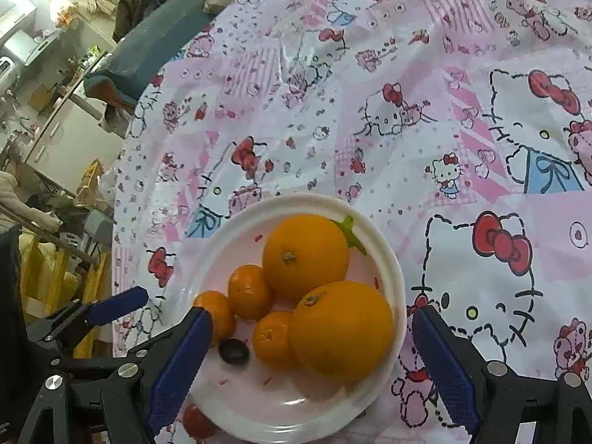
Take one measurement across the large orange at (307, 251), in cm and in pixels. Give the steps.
Real span ≈ 6.0 cm
Opposite edges: (265, 273), (343, 234)
Apparent span = √((343 − 265)² + (273 − 234)²) = 87 px
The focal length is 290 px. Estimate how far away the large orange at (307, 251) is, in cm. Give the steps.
Distance from the camera = focal length × real span ÷ apparent span = 290 × 6.0 ÷ 87 = 20.0 cm
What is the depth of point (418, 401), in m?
0.147
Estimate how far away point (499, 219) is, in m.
0.162
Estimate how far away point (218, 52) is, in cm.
41.8
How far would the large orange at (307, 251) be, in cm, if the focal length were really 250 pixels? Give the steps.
Distance from the camera = focal length × real span ÷ apparent span = 250 × 6.0 ÷ 87 = 17.2 cm
